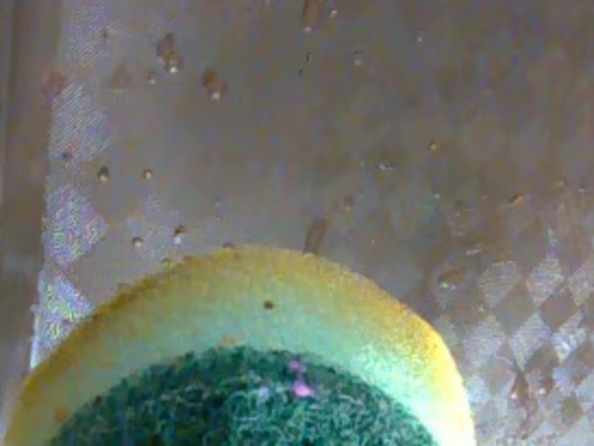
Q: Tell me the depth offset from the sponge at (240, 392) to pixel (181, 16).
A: around 58 millimeters
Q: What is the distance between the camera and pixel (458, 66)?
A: around 169 millimeters
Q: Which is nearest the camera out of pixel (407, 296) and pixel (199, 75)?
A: pixel (199, 75)
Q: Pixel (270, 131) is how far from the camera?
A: around 148 millimeters
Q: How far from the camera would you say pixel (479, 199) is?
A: around 183 millimeters
